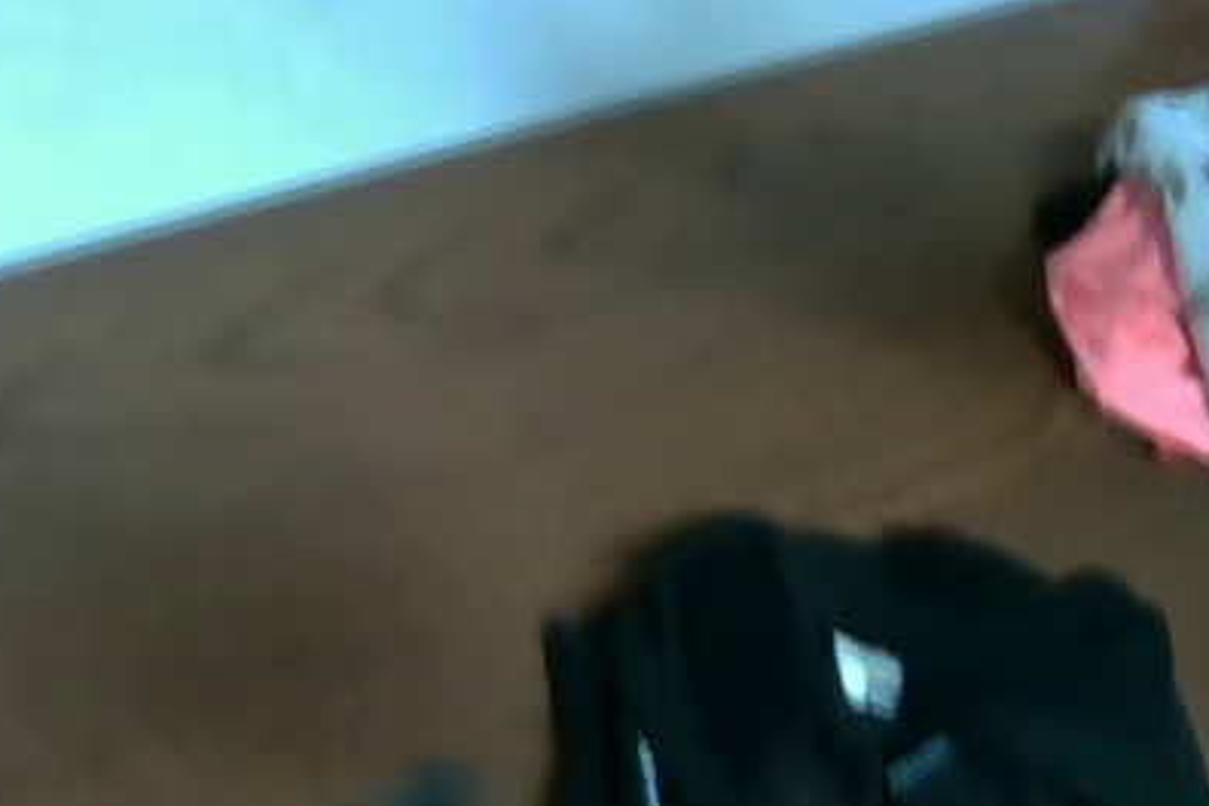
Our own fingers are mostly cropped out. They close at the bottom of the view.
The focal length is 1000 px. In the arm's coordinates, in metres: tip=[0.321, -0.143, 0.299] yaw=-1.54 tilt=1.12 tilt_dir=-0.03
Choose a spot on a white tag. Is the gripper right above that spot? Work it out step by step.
White tag: at (871, 667)
Going straight down, the gripper lands: below the picture
Gap right in the picture ≈ 0.144 m
Gap up in the picture ≈ 0.143 m
Picture right, in the arm's axes = (cos(yaw), sin(yaw)) = (cos(-1.54), sin(-1.54)) = (0.031, -1.000)
Picture up, in the arm's axes = (-sin(yaw), cos(yaw)) = (1.000, 0.031)
Move = gap right × picture right + gap up × picture up = 0.144 × (0.031, -1.000) + 0.143 × (1.000, 0.031) = (0.147, -0.140) m
Target = tip + move = (0.321, -0.143) + (0.147, -0.140) = (0.468, -0.283) m
Distance to move = √(0.147² + (-0.140)²) = 0.203 m
Lined up (within 0.02 m)? 0.203 ≥ 0.02, so no
